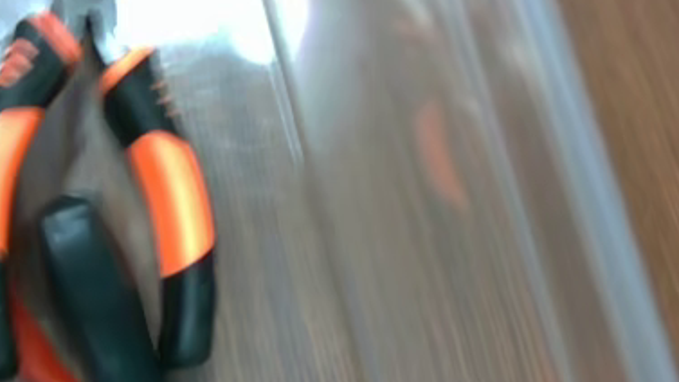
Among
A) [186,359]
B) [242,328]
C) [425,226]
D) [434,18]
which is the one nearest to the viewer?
[186,359]

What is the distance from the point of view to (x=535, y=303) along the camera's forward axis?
20.1 cm

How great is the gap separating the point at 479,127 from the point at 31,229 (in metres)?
0.149

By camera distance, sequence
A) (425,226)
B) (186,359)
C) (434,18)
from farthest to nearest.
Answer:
(434,18), (425,226), (186,359)

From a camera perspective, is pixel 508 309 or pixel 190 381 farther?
pixel 508 309

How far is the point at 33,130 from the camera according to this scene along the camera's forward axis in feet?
0.435

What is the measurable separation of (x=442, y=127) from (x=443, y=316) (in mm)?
64

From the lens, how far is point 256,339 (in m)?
0.168

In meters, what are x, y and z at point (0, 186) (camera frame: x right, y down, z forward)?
(-0.075, -0.001, 0.122)

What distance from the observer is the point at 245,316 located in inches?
6.65

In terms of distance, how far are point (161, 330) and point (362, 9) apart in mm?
127

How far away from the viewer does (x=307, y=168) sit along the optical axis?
0.186 metres

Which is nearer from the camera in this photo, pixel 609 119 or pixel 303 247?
pixel 303 247

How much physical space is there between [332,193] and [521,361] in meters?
0.082

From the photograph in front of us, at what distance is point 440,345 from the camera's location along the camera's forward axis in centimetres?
18.7

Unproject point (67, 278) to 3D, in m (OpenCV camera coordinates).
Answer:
(-0.064, 0.021, 0.130)

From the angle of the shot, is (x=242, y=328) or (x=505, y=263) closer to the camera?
(x=242, y=328)

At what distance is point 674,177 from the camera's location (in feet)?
0.765

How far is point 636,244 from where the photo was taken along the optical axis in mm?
220

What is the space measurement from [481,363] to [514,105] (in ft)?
0.298

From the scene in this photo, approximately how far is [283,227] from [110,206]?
5.2 cm

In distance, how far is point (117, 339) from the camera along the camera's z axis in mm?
134

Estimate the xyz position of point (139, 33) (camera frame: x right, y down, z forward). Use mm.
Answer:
(-63, -49, 178)
